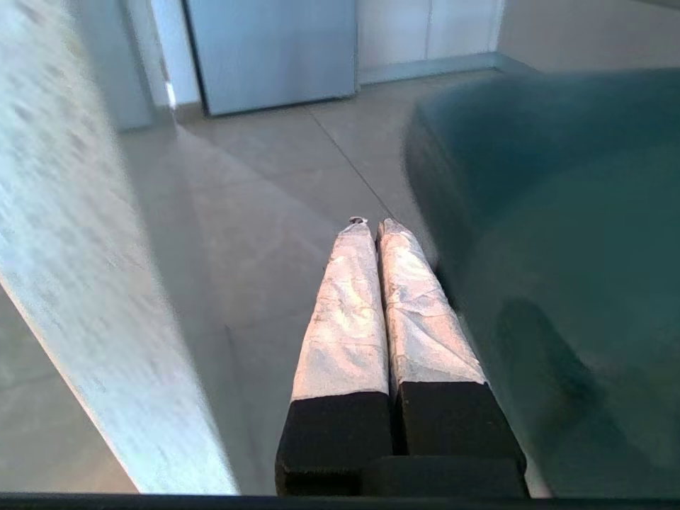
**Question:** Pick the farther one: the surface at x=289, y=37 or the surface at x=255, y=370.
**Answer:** That would be the surface at x=289, y=37.

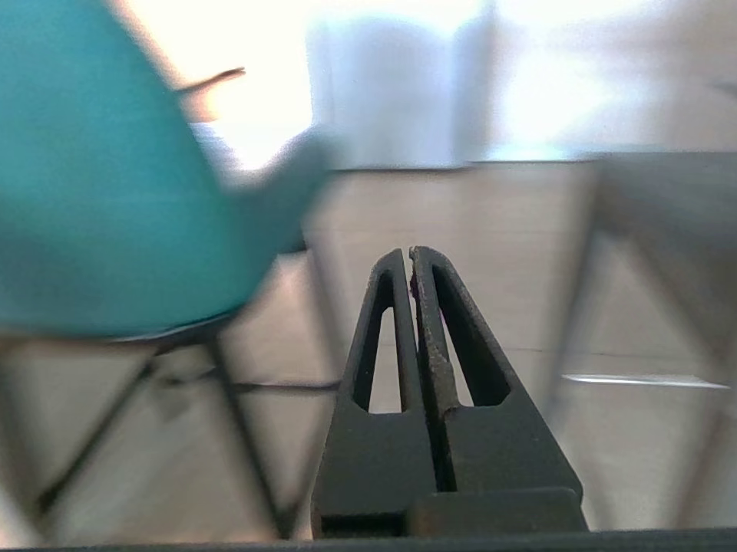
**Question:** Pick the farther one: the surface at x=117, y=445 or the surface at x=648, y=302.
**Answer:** That would be the surface at x=648, y=302.

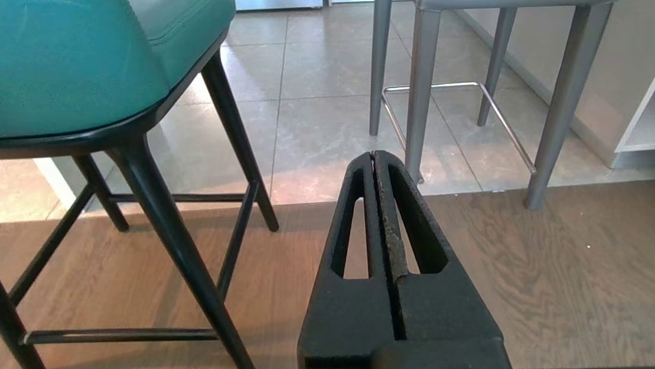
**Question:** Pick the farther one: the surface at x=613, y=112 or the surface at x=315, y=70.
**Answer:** That would be the surface at x=315, y=70.

